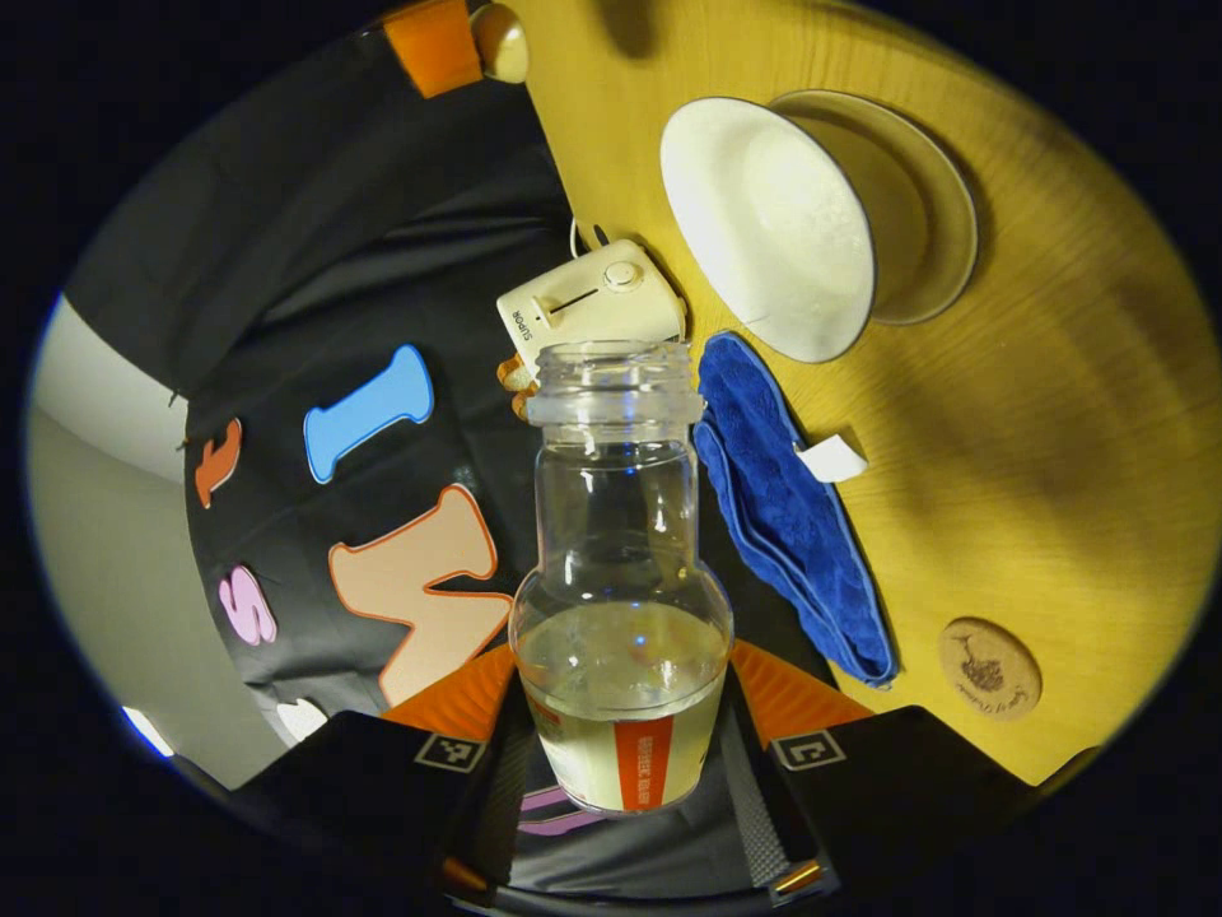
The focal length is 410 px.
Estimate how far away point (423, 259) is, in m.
0.445
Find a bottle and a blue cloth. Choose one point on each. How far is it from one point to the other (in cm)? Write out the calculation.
Bottle: pixel (619, 622), depth ≈ 8.8 cm
Blue cloth: pixel (783, 507), depth ≈ 30.9 cm
Gap across the image ≈ 12.8 cm
Depth gap = 30.9 − 8.8 = 22.1 cm
Distance = √(gap across the image² + depth gap²) = √(12.8² + 22.1²) = 25.5 cm
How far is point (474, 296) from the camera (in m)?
0.485
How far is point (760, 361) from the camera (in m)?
0.256
